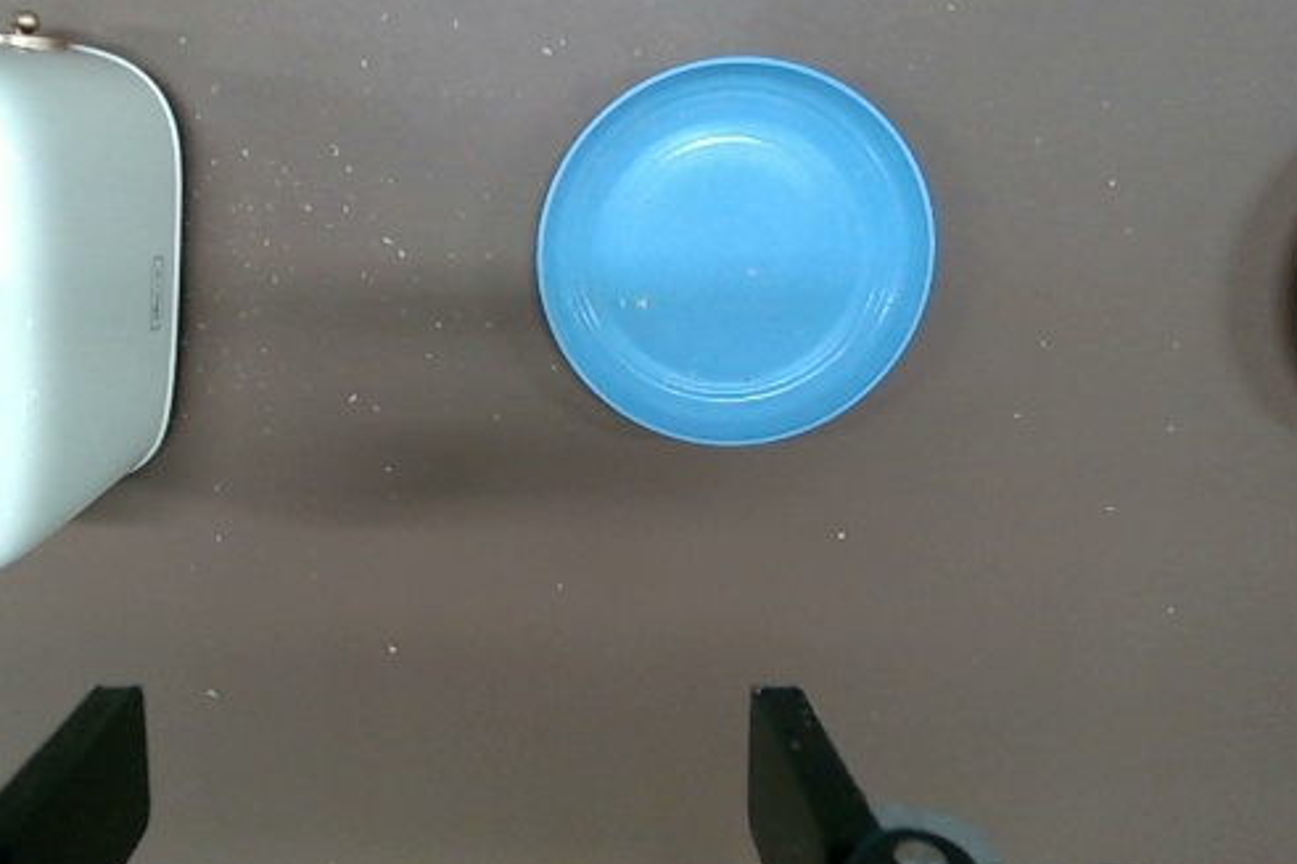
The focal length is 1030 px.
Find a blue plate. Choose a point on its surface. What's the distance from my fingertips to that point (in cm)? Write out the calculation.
Where the fingertips would meet: at (451, 707), depth ≈ 16.4 cm
Blue plate: at (738, 228), depth ≈ 53.0 cm
Ahead = object depth - fingertip depth = 53.0 - 16.4 = 36.6 cm
Right of the fingertips ≈ 12.5 cm
Down from the fingertips ≈ -11.0 cm
Straight-line distance = √(ahead² + right² + down²) = √(36.6² + 12.5² + (-11.0)²) = 40.2 cm
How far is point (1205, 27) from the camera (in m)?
0.506
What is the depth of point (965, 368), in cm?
55.0
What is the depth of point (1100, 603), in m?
0.576
